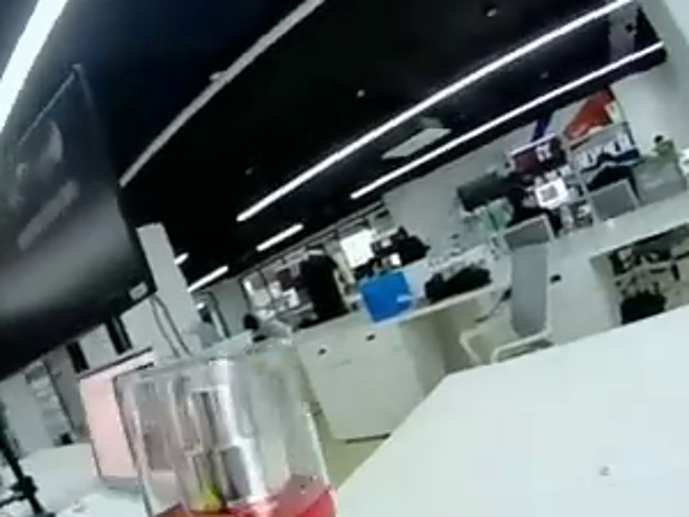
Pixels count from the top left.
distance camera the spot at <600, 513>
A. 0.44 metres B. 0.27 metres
A
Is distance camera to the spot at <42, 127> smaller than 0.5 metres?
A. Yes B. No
B
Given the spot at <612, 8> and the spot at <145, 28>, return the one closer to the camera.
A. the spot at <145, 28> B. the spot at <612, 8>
A
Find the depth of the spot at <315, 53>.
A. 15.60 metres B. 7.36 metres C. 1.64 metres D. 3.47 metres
D
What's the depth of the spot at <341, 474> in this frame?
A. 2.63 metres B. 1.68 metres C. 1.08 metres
A
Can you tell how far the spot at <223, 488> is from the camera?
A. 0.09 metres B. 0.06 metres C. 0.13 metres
A
